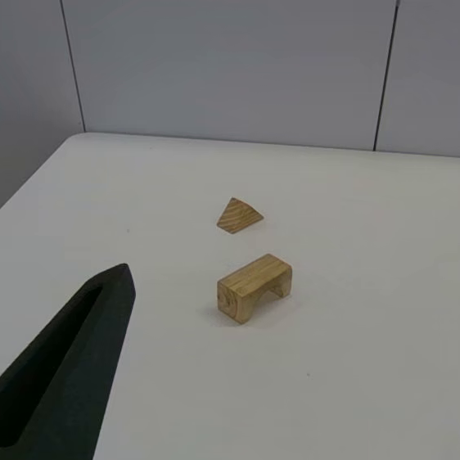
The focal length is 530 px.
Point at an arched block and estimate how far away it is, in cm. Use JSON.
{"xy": [253, 287], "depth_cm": 41.9}
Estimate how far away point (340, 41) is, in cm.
63.9
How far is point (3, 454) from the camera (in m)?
0.071
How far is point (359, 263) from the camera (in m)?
0.510
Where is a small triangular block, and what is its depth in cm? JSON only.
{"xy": [239, 216], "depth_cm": 54.8}
